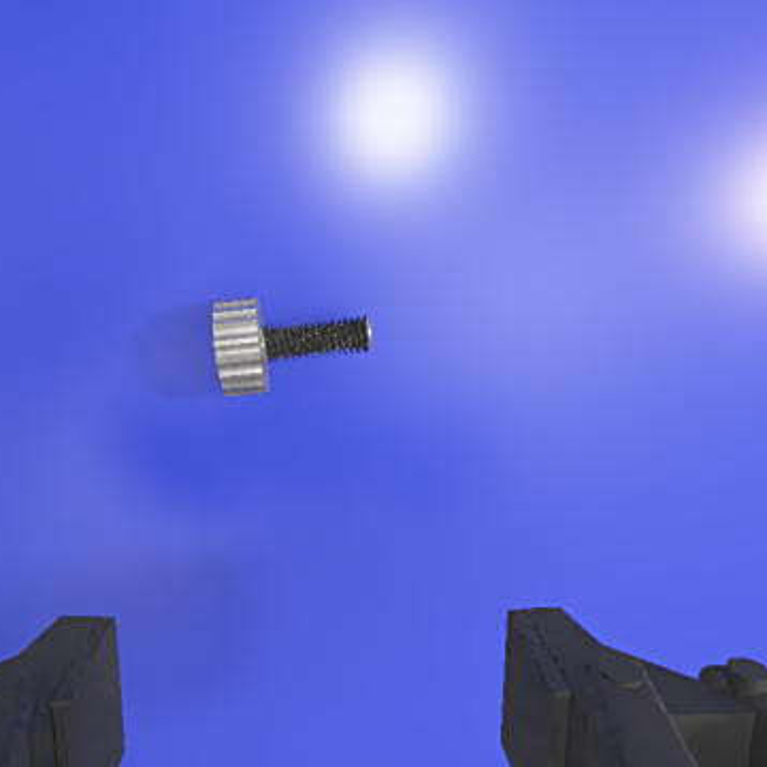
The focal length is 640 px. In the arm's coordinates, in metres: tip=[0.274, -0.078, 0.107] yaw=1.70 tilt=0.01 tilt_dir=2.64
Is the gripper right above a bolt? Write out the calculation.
Bolt: at (248, 348)
Spot straight below the gripper: (311, 545)
Error right in the image ~ -0.012 m
Error up in the image ~ 0.047 m
Image right, in the arm's axes = (cos(yaw), sin(yaw)) = (cos(1.70), sin(1.70)) = (-0.129, 0.992)
Image up, in the arm's axes = (-sin(yaw), cos(yaw)) = (-0.992, -0.129)
Move = error right * image right + error up * image up = -0.012 * (-0.129, 0.992) + 0.047 * (-0.992, -0.129) = (-0.045, -0.018) m
New position = tip + move = (0.274, -0.078) + (-0.045, -0.018) = (0.229, -0.096) m
Length of the move = sqrt((-0.045)**2 + (-0.018)**2) = 0.048 m
Lined up (within 0.02 m)? 0.048 >= 0.02, so no
